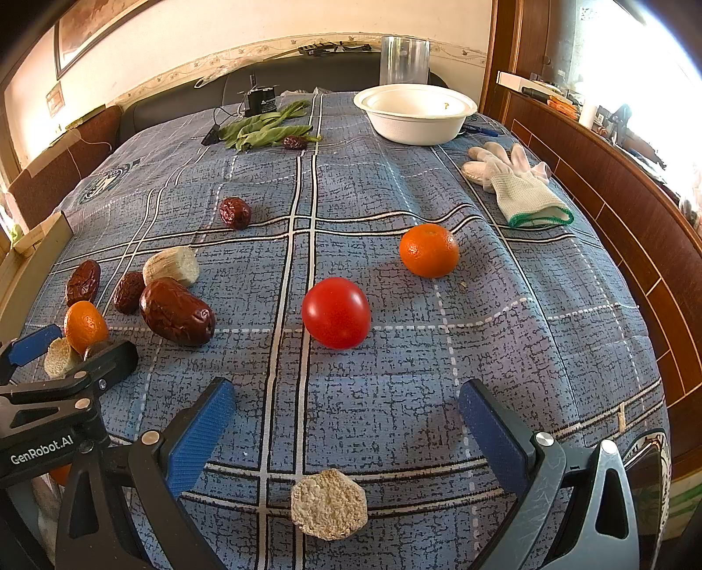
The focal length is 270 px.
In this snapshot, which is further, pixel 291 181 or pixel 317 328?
pixel 291 181

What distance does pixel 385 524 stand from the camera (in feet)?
0.253

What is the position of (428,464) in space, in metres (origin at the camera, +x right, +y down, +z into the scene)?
(0.033, 0.066, 0.092)

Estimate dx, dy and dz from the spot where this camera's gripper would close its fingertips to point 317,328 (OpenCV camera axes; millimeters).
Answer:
(-13, -26, -17)

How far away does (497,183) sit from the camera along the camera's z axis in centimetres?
19.3

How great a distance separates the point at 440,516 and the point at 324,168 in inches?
10.25

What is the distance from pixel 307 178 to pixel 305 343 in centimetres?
15.6

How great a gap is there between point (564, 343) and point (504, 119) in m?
1.084

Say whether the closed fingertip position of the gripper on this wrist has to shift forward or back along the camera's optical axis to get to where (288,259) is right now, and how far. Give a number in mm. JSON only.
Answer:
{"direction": "forward", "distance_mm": 31}

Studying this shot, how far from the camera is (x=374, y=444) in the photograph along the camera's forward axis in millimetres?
98

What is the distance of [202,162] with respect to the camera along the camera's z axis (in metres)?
0.265

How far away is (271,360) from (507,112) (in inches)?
45.10

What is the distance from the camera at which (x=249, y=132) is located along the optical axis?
11.73 inches

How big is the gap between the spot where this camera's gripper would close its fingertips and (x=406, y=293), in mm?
54

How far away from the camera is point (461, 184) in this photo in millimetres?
217

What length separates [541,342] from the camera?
10.4 centimetres

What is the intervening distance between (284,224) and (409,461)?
6.34 inches

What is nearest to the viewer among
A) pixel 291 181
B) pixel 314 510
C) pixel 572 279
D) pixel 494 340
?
pixel 314 510

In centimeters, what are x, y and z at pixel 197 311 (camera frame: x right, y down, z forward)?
(-7.3, 0.4, 11.7)

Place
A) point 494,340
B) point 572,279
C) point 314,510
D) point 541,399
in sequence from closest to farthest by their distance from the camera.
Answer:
point 314,510
point 541,399
point 494,340
point 572,279

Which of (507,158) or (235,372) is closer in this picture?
(235,372)

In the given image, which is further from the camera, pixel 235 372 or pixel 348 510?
pixel 235 372

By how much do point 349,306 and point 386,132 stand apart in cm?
25.4

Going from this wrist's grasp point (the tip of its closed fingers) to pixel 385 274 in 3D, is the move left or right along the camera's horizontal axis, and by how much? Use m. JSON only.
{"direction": "right", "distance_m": 0.021}

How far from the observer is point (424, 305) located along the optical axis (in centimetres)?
13.9

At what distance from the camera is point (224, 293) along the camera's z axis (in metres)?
0.145

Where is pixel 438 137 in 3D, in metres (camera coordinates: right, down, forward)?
(0.103, -0.187, 0.250)
